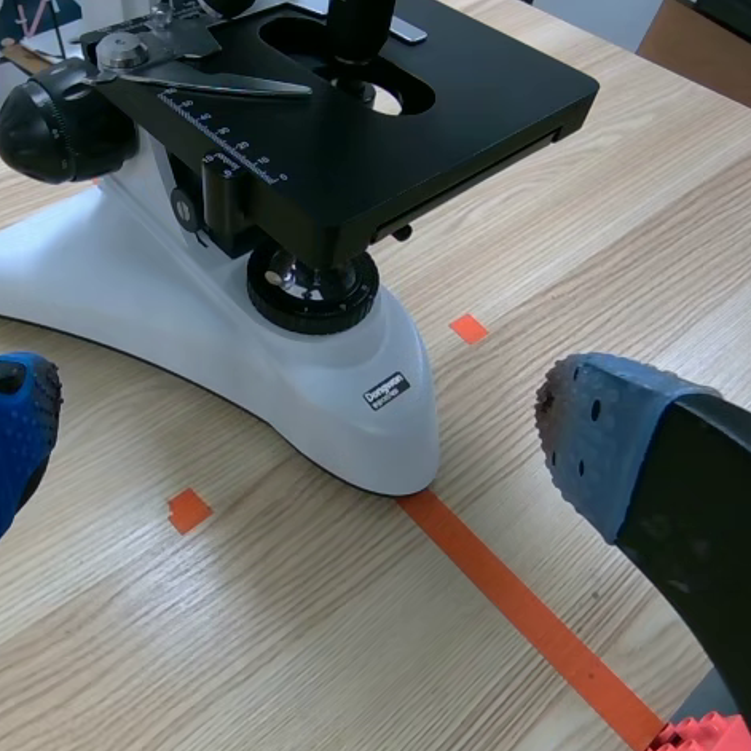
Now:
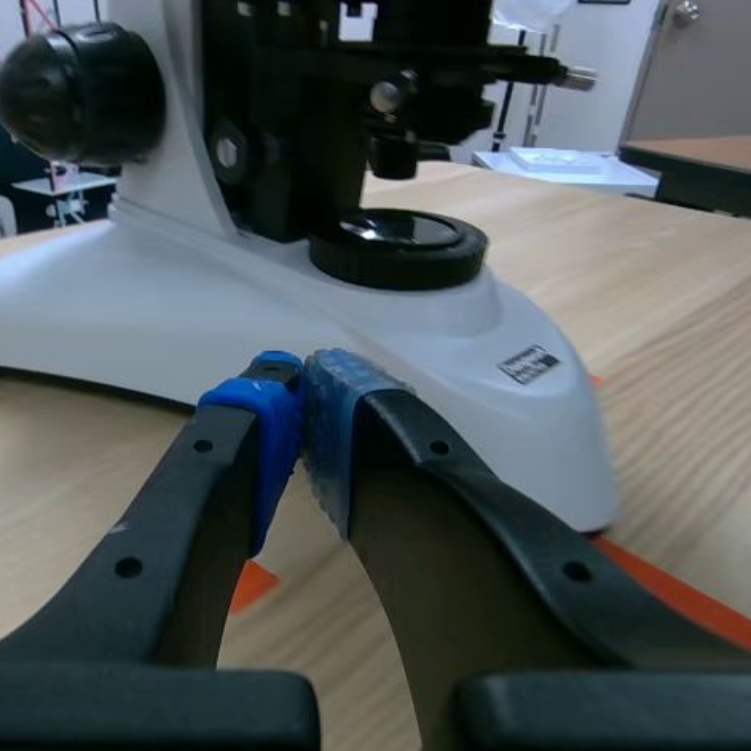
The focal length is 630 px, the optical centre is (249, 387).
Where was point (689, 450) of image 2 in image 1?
[522, 410]
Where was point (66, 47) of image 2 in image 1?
[47, 102]
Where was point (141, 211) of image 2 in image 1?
[125, 194]
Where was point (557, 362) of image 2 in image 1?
[408, 387]
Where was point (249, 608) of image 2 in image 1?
[192, 531]
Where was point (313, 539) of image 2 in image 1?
[237, 480]
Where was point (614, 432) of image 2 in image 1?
[475, 391]
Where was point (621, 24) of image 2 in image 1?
out of view
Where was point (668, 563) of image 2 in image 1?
[460, 507]
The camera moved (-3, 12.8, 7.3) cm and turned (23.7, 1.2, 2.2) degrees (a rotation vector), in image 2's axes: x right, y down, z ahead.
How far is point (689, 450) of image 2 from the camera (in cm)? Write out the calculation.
Same point in image 1: (522, 410)
Lens distortion: small
With the camera's turn undone = (522, 410) rotated by (-23.7, -1.2, -2.2) degrees = (540, 678)
Shift in y = 678 - 450 = 228 px
Pixels from centre = 678 - 387 = 291 px
Depth = (focal length * move down - pixels from centre * move ahead) / shift = (630 * 12.8 - 291 * 7.3) / 228 = (8064 - 2124.3) / 228 = 5939.7 / 228 = 26.1 cm
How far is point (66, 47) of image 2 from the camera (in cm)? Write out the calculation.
Same point in image 1: (47, 102)
Lens distortion: small
With the camera's turn undone = (47, 102) rotated by (-23.7, -1.2, -2.2) degrees = (45, 386)
Shift in y = 386 - 47 = 339 px
Pixels from centre = 386 - 387 = -1 px
Depth = (focal length * move down - pixels from centre * move ahead) / shift = (630 * 12.8 - (-1) * 7.3) / 339 = (8064 - (-7.3)) / 339 = 8071.3 / 339 = 23.8 cm
